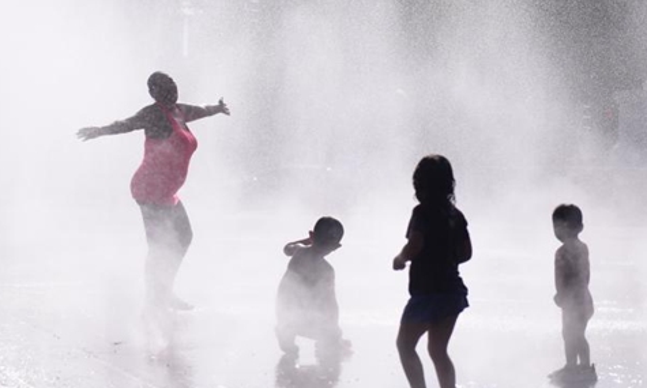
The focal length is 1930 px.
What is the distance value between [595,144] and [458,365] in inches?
1713

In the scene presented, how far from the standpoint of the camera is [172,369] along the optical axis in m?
10.1

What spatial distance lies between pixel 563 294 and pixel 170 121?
3646 millimetres

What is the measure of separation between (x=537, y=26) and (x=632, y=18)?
3.42 m

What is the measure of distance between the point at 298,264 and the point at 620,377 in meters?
2.06

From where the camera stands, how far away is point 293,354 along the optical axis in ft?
35.3

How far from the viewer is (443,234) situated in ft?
27.5

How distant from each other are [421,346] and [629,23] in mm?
34903

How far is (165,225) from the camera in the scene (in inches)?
508

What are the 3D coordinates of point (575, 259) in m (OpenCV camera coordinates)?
(1.35, 0.35, 10.31)

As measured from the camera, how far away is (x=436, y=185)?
8355 mm

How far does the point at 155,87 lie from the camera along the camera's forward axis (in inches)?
506

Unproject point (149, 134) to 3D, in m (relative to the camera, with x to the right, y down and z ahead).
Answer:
(-1.18, -0.40, 13.02)

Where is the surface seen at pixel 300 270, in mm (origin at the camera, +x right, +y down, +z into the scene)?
(-132, 436, 11013)

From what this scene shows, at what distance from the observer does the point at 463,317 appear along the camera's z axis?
529 inches

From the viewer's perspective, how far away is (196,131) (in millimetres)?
74913

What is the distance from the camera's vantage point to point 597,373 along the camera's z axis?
399 inches
